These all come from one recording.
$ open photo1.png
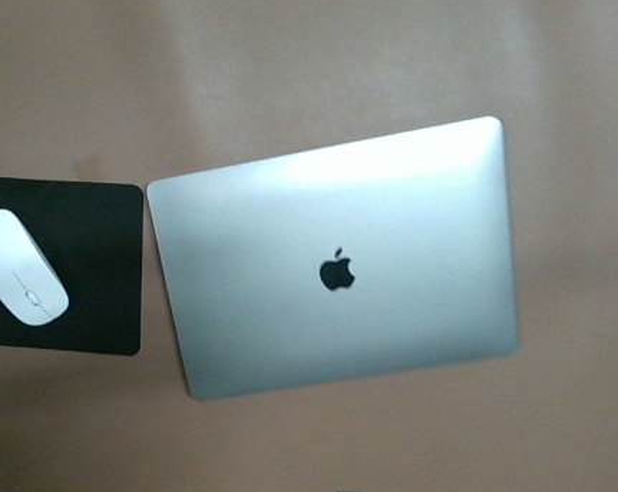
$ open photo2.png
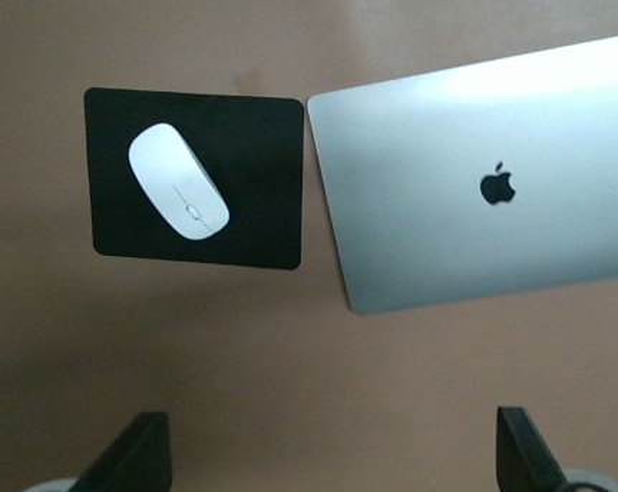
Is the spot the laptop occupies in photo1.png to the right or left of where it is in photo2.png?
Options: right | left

left

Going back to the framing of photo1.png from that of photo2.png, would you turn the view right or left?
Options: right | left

right

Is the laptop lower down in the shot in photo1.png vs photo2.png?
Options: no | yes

yes

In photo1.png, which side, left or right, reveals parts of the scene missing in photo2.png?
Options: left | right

right

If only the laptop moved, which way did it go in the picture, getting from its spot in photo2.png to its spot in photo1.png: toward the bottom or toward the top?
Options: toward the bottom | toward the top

toward the bottom

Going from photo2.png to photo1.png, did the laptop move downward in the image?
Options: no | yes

yes

